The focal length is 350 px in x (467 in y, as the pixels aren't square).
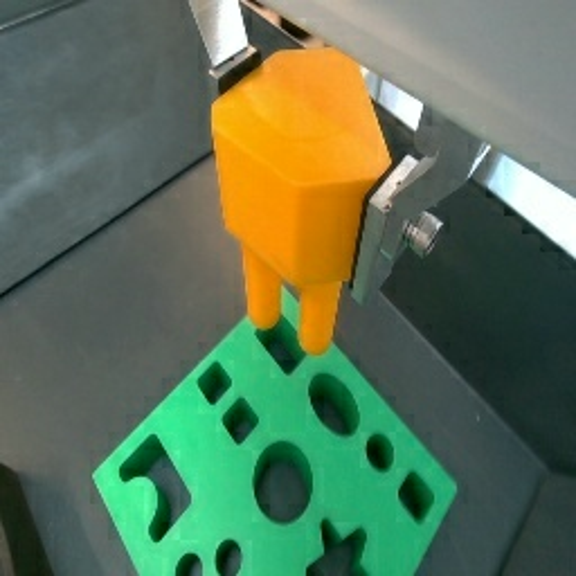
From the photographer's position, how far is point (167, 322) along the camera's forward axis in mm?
429

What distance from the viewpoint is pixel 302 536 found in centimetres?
28.9

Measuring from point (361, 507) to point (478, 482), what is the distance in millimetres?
148

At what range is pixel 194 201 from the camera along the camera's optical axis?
1.696 ft

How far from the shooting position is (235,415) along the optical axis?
1.153 feet

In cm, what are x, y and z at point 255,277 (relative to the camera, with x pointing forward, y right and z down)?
(17.2, -1.3, -0.4)

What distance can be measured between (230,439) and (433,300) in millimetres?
253

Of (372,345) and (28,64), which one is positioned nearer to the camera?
(372,345)

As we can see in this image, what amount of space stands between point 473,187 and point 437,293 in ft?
0.34

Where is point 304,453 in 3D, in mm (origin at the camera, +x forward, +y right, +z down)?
(318, 21, 113)

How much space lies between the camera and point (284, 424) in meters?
0.33

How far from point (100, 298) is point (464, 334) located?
0.44 metres

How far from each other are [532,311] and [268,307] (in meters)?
0.28

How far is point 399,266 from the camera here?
1.371 ft

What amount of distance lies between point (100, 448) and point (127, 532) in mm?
101

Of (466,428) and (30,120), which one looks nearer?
(466,428)

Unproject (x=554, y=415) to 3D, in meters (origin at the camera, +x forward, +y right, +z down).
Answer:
(0.343, 0.269, 0.094)

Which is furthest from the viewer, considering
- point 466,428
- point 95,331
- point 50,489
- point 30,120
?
point 30,120

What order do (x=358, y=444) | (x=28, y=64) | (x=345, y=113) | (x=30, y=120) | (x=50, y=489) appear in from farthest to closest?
(x=28, y=64), (x=30, y=120), (x=50, y=489), (x=358, y=444), (x=345, y=113)

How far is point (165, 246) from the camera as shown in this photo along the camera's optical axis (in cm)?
47.9

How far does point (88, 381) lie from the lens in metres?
0.39

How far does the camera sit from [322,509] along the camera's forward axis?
0.30 metres

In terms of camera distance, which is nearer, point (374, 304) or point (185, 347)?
point (185, 347)
